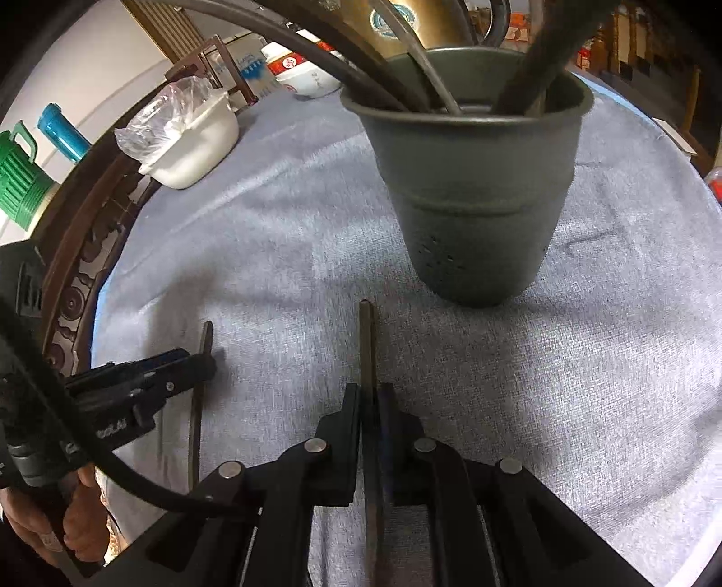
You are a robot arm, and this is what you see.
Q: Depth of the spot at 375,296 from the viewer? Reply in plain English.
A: The distance between the lens and the spot at 375,296 is 0.146 m.
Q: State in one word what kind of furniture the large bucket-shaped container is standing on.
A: Table
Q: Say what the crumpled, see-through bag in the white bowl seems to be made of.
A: Clear plastic
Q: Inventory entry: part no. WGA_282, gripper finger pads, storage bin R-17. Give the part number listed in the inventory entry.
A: The part number listed is WGA_282.
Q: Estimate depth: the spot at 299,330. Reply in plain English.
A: The spot at 299,330 lies at roughly 0.153 m from the camera.
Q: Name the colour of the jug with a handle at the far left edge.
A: Green
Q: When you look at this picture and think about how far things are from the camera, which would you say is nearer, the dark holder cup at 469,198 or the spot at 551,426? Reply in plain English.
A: Of the dark holder cup at 469,198 and the spot at 551,426, the camera is closer to the dark holder cup at 469,198.
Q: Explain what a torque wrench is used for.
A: A torque wrench is used to tighten a bolt or nut to a specific torque.
